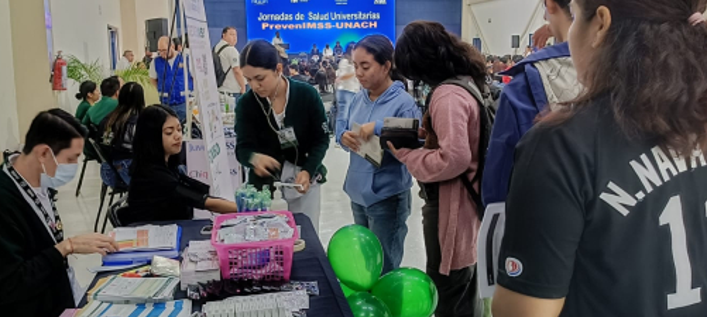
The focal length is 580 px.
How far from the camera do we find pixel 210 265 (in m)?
1.70

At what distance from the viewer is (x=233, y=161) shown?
4.09 m

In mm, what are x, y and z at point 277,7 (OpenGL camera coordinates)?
(-2384, 4716, -17944)

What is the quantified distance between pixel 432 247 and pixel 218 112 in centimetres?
146

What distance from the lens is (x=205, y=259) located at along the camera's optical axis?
5.70 ft

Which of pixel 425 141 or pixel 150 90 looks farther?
pixel 150 90

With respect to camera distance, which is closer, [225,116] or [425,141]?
[425,141]

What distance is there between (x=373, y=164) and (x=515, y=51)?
14519 millimetres

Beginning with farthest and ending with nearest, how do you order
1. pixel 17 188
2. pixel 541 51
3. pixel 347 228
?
pixel 347 228
pixel 17 188
pixel 541 51

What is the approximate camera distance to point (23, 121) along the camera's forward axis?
4829 millimetres

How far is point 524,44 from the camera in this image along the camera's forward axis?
15.7 meters

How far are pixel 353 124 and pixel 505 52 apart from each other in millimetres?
15303

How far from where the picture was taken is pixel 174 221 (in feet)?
8.00

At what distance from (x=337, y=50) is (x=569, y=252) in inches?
694

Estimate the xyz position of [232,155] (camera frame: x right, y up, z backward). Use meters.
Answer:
(-0.87, 0.02, -4.11)

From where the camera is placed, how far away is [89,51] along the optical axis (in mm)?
8553

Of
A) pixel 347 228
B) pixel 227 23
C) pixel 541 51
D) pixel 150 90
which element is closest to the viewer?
pixel 541 51

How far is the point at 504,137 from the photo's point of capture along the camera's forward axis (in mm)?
1429

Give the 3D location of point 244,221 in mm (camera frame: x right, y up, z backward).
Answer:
(-352, -205, -1868)

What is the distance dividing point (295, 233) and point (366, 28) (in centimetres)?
1709

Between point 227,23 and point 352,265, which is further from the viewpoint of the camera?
point 227,23

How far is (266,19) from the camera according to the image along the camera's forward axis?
18.0 m

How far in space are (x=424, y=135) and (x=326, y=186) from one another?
4.18 meters
